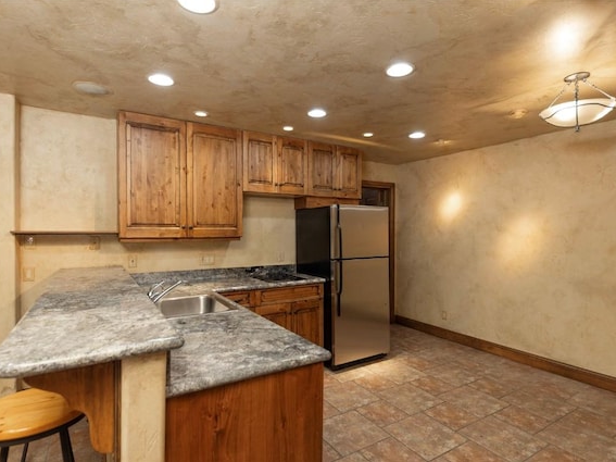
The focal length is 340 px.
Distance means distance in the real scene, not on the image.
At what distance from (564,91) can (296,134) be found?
7.43 ft

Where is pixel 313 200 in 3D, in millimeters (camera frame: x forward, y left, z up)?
(3857, -64, 349)

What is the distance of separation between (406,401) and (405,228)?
109 inches

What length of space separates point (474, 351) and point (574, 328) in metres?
1.08

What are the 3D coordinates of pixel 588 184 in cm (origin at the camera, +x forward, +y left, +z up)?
(317, -267, 44)

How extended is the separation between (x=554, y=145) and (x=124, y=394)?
411cm

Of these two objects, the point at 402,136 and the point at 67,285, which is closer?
the point at 67,285

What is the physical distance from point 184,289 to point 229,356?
6.02 feet

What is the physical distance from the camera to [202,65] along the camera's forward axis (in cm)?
205

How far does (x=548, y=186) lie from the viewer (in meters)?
3.46

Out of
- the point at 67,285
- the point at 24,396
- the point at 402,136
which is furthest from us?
the point at 402,136

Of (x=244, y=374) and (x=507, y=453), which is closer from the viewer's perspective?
(x=244, y=374)

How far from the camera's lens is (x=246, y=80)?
226 centimetres

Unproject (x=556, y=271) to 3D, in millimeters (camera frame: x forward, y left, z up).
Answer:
(3404, -2544, -411)

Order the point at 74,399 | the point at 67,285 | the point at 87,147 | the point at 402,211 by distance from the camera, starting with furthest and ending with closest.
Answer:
1. the point at 402,211
2. the point at 87,147
3. the point at 67,285
4. the point at 74,399

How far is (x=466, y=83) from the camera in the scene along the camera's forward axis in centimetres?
227

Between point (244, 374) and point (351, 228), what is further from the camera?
point (351, 228)

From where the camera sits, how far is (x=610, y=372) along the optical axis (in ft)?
9.92

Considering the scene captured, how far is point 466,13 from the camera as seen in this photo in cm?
153

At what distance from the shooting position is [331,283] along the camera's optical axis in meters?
3.52

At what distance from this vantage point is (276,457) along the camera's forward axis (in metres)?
1.23

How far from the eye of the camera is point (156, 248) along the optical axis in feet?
10.9

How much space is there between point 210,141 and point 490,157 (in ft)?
10.5
